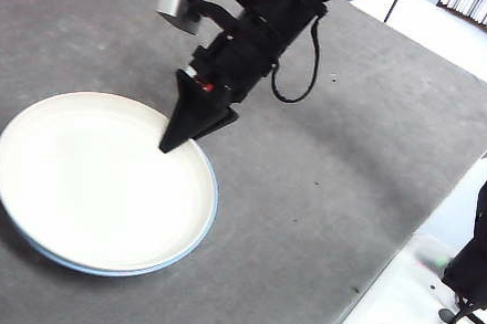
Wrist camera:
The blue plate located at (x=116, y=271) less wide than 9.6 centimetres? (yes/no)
no
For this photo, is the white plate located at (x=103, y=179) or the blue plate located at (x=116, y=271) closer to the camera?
blue plate
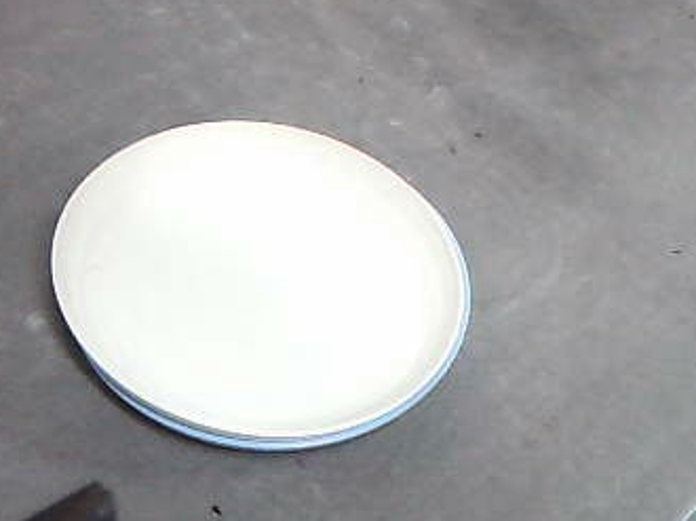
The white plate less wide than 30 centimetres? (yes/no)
yes
